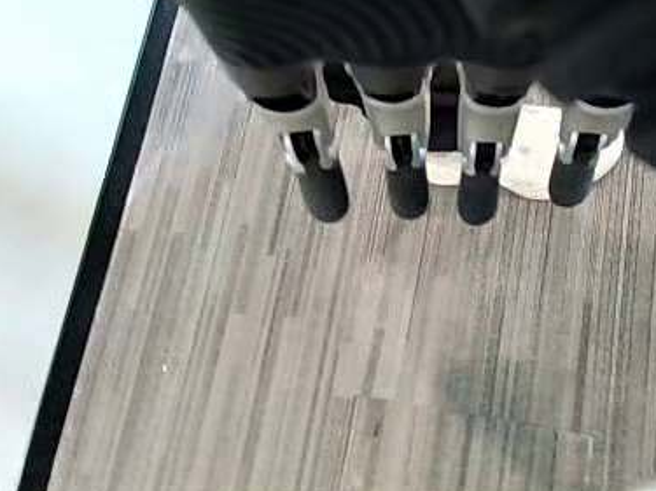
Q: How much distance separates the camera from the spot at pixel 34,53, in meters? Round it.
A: That's 0.87 m.
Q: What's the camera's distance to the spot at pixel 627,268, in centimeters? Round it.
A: 51 cm.
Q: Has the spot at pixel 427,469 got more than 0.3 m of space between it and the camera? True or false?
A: true
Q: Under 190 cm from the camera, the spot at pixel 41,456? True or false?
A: true
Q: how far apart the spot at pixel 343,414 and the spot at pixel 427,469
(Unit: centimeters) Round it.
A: approx 12 cm
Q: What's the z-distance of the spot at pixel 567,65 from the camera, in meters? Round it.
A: Roughly 0.08 m from the viewpoint.
